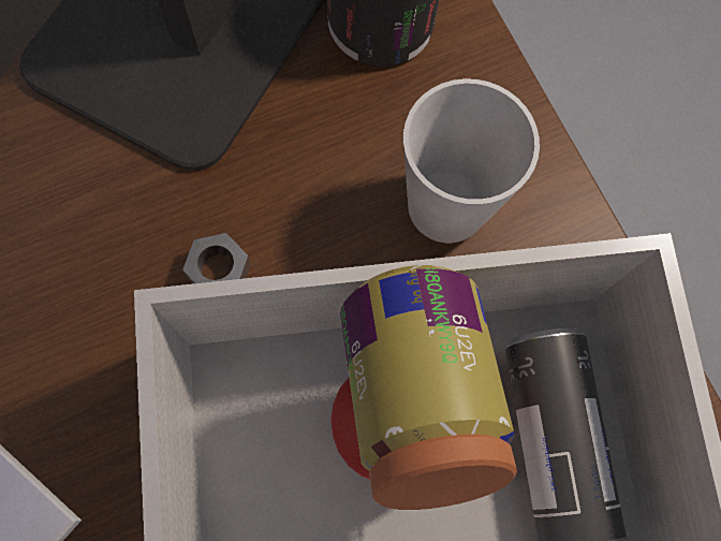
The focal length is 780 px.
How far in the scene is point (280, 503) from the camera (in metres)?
0.506

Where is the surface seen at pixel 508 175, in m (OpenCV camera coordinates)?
(0.097, -0.063, 0.513)

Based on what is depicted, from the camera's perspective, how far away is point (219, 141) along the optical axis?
0.569 meters

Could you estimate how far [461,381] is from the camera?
0.371 meters

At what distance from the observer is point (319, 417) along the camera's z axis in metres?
0.522

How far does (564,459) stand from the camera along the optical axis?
46.8cm

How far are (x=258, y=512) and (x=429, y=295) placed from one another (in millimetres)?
206

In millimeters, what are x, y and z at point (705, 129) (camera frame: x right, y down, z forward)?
(735, -300, 1646)

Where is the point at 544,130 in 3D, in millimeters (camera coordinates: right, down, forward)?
(140, -106, 590)

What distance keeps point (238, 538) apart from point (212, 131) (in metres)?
0.282

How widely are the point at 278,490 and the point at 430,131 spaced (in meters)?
0.254

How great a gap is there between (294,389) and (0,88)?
31.4 centimetres

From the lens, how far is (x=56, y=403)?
1.715ft

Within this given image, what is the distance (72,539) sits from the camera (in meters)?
0.499

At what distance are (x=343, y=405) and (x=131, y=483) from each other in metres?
0.157

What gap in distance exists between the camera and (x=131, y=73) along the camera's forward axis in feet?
1.908

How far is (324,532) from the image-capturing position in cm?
50.1
